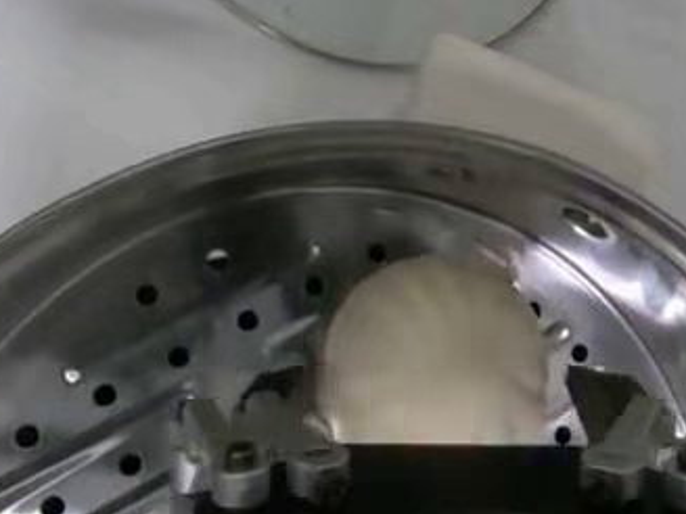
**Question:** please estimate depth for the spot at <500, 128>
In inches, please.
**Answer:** 7.7

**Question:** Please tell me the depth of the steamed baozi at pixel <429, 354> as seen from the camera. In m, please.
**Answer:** 0.231

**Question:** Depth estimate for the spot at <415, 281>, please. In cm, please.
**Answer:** 23.8

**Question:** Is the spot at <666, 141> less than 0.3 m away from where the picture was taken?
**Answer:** no

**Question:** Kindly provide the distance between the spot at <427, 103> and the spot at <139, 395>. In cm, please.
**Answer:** 13.0

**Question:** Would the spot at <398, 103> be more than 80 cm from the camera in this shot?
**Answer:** no

